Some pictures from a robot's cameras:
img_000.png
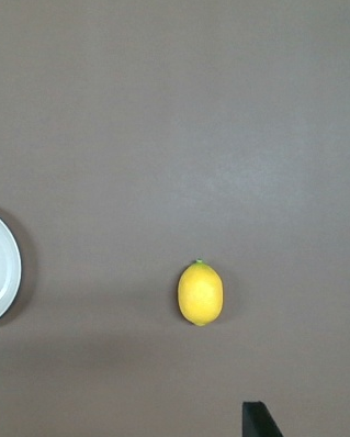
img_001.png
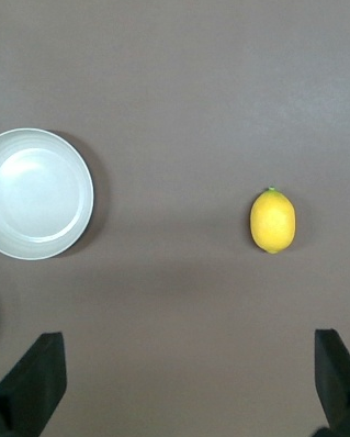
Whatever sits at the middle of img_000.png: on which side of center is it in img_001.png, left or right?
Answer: Right.
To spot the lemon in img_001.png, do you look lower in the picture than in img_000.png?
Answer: No.
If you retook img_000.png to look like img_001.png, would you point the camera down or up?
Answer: Down.
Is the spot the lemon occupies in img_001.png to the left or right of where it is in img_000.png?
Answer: Right.
